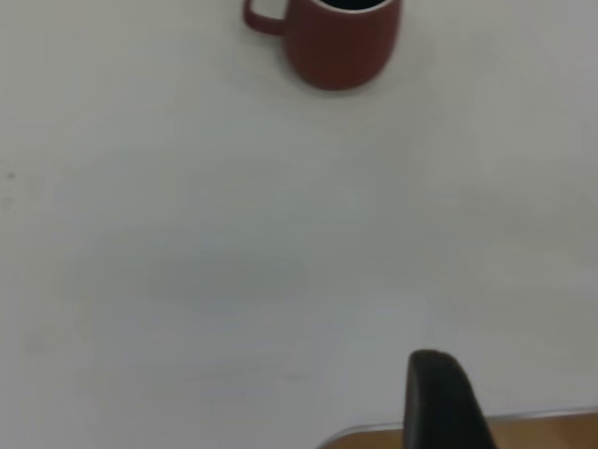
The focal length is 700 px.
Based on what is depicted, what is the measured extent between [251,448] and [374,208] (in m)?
0.199

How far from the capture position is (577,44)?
621 millimetres

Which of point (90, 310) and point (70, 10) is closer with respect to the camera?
point (90, 310)

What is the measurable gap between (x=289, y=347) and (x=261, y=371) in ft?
0.084

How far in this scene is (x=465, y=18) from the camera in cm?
62.8

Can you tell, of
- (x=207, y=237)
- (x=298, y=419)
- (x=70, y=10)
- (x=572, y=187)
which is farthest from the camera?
(x=70, y=10)

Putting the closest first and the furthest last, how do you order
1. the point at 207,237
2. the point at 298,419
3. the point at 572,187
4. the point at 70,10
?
the point at 298,419
the point at 207,237
the point at 572,187
the point at 70,10

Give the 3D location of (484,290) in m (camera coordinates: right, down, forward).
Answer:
(0.134, 0.048, 0.512)

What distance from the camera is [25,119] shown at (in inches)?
21.96

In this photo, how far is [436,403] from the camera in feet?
0.339

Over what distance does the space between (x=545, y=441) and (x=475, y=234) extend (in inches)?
39.35

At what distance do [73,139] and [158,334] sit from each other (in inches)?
6.95

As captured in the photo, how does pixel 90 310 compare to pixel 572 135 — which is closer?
pixel 90 310

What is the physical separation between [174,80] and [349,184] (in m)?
0.171

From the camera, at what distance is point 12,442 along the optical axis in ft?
1.467

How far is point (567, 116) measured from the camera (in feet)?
1.923

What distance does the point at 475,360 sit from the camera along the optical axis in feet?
1.603

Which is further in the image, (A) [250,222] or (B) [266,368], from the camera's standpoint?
(A) [250,222]

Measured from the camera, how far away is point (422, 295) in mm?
508

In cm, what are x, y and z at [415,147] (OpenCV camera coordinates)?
(9.3, -6.1, 56.5)

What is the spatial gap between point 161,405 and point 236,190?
0.170 m

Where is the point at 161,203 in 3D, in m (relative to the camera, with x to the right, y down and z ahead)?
(-0.104, -0.016, 0.530)

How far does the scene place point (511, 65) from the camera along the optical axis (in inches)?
23.90
